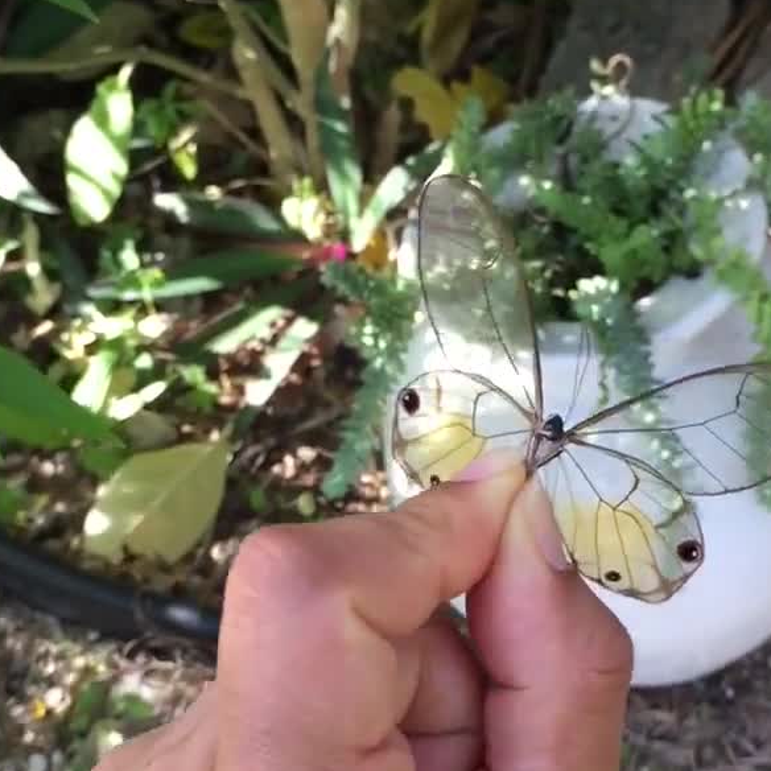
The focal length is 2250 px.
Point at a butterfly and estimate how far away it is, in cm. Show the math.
Location: (611, 446)
Opposite edges: (425, 308), (753, 487)
Span in pixels = √((753 - 425)² + (487 - 308)²) = 374 px
True span ≈ 5.5 cm
Depth = focal length × true span / span in pixels = 2250 × 5.5 / 374 = 33.1 cm
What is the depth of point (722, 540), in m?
0.405
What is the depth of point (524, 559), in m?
0.302
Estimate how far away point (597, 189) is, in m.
0.378
